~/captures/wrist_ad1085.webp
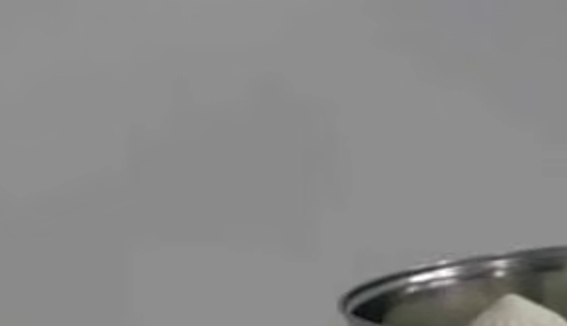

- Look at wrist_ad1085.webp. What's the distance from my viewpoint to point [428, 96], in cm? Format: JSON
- {"value_cm": 70}
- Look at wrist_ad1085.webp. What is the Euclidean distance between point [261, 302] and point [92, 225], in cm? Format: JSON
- {"value_cm": 19}
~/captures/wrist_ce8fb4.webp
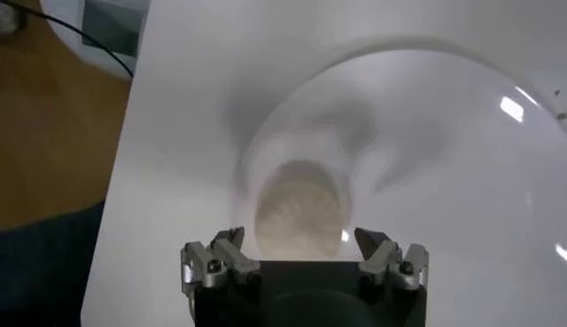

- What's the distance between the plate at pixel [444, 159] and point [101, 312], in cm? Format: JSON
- {"value_cm": 38}
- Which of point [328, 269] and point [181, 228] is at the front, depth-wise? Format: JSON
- {"value": "point [328, 269]"}
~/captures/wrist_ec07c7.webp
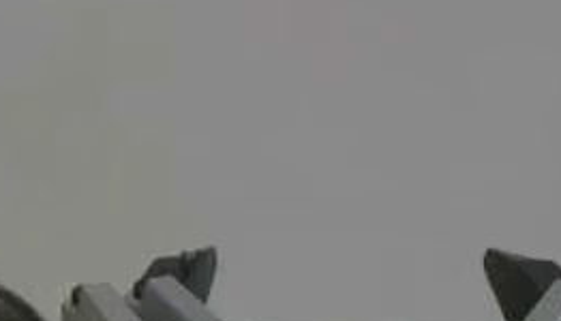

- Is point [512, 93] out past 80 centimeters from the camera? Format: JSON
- {"value": false}
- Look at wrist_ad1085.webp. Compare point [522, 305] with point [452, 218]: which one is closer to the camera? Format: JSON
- {"value": "point [522, 305]"}
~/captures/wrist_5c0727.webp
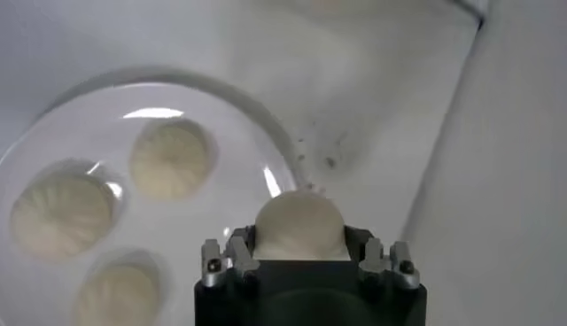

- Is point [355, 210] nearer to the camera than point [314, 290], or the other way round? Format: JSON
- {"value": "point [314, 290]"}
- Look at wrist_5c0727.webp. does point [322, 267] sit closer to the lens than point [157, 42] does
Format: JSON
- {"value": true}
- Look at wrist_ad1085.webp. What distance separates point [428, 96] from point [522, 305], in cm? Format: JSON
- {"value_cm": 28}
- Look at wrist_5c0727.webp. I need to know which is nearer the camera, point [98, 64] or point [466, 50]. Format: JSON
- {"value": "point [98, 64]"}
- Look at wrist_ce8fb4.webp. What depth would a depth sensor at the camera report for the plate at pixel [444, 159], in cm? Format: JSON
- {"value_cm": 27}
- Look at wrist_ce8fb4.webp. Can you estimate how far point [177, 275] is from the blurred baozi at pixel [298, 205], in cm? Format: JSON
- {"value_cm": 15}
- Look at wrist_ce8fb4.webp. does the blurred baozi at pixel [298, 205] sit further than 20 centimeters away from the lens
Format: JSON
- {"value": true}
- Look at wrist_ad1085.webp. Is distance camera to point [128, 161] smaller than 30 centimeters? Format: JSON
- {"value": false}
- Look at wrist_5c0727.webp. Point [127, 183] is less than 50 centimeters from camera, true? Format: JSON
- {"value": true}
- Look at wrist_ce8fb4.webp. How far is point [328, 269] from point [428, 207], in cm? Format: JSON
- {"value_cm": 16}
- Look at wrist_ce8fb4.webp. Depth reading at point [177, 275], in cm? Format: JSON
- {"value_cm": 29}
